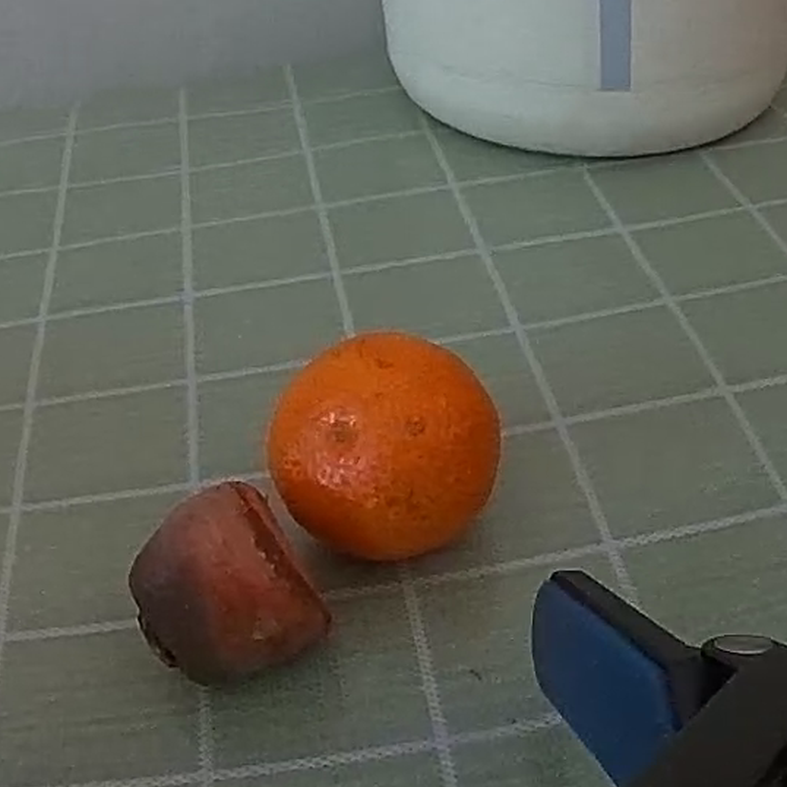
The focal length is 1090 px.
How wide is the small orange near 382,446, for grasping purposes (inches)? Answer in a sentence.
The small orange near 382,446 has a width of 1.5in.
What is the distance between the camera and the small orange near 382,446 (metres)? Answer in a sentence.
The distance from the camera to the small orange near 382,446 is 0.171m.
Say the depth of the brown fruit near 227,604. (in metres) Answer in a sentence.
Looking through the camera, the brown fruit near 227,604 is about 0.159m away.
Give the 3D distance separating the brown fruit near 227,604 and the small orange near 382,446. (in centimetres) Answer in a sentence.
The distance from the brown fruit near 227,604 to the small orange near 382,446 is 3.5cm.
